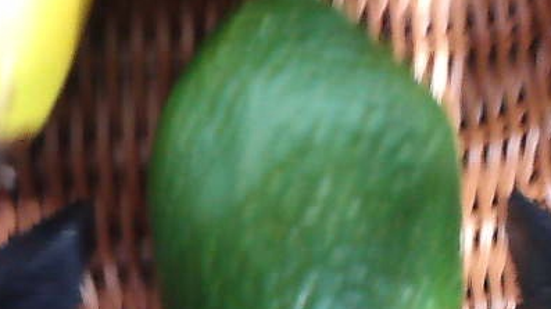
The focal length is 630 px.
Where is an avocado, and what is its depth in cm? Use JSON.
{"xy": [304, 183], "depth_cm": 9.6}
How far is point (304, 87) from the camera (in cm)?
9.8
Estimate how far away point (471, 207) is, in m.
0.155
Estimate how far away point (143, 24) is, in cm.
13.9
